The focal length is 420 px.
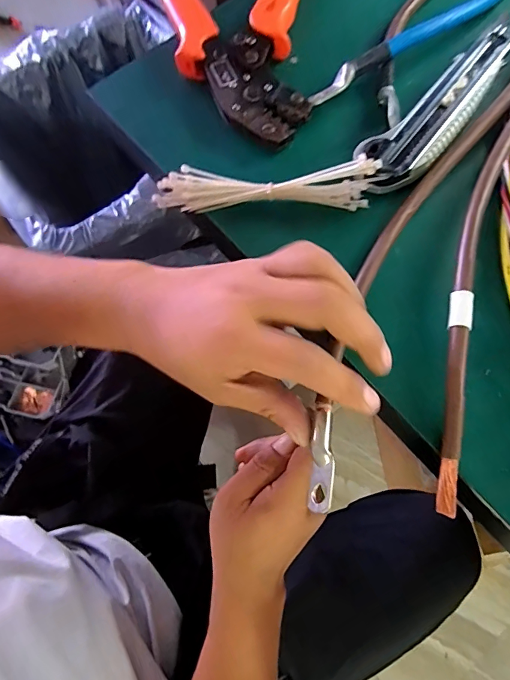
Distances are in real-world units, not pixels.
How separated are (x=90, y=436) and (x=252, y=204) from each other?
1.078ft

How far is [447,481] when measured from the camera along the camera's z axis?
20.3 centimetres

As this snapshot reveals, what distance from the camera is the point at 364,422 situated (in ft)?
3.28

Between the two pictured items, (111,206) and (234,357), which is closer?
(234,357)

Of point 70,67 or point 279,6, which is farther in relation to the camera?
point 70,67

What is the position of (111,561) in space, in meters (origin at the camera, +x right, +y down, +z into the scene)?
(-0.123, 0.195, 0.365)

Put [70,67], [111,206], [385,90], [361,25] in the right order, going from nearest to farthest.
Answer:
[385,90], [361,25], [111,206], [70,67]

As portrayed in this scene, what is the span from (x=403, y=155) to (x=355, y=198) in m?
0.04

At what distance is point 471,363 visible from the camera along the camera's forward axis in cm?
22.7

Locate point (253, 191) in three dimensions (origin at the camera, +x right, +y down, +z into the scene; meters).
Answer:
(0.001, -0.091, 0.265)

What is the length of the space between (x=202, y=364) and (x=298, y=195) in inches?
4.94

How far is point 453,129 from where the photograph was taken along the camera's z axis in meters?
0.26

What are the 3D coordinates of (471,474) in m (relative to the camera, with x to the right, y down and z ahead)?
(0.115, 0.072, 0.208)

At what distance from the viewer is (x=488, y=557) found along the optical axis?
0.50 meters

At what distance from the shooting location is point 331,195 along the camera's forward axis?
260mm

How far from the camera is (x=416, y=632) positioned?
425 millimetres

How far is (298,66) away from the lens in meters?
0.31

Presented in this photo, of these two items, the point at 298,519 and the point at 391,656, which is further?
the point at 391,656

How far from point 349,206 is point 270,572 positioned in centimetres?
24.1

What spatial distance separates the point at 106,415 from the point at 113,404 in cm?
1.5

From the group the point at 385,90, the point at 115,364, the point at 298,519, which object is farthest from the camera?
the point at 115,364

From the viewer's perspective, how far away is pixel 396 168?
248mm

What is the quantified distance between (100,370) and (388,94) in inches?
16.02
